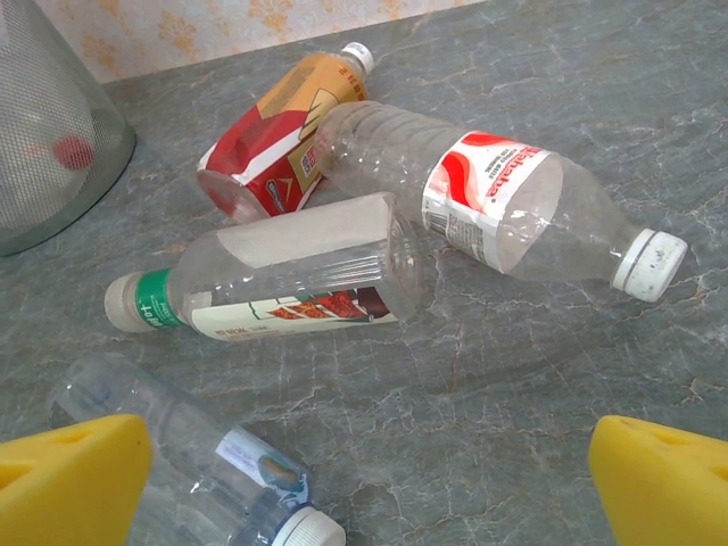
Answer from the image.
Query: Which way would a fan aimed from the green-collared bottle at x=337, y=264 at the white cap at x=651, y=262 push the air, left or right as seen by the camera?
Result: right
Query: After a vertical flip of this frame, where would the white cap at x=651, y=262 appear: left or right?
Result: right
